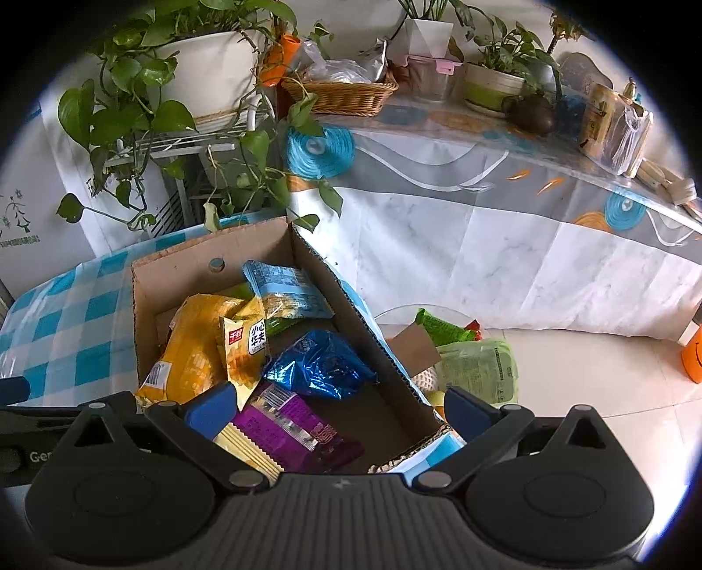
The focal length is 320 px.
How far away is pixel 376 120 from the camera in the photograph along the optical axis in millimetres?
469

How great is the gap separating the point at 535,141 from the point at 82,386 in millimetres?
798

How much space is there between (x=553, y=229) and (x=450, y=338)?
0.931ft

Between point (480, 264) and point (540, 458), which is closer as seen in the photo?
point (540, 458)

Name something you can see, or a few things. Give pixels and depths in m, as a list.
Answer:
- wicker basket (347, 92): 0.440 m
- light-blue packet (285, 285): 0.306 m
- open cardboard box (176, 263): 0.326 m
- shiny blue bag (320, 364): 0.233 m
- large yellow bag (189, 347): 0.212 m
- long covered counter (505, 184): 0.455 m

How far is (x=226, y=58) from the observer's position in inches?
13.05

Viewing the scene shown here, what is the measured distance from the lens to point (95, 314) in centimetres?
36.4

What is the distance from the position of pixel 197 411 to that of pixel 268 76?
0.522 metres

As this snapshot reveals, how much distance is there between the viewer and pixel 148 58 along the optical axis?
0.265 m

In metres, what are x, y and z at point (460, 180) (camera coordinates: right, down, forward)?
(0.186, -0.187, 0.462)

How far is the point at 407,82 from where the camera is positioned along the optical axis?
58.7cm

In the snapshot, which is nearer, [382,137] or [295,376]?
[295,376]

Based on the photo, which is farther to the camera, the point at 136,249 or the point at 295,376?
the point at 136,249

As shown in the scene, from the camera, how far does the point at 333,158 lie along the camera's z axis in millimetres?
463

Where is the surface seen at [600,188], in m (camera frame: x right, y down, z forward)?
(0.458, -0.197, 0.414)

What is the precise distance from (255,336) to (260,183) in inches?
11.55

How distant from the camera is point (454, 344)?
0.520 metres

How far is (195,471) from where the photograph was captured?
54 mm
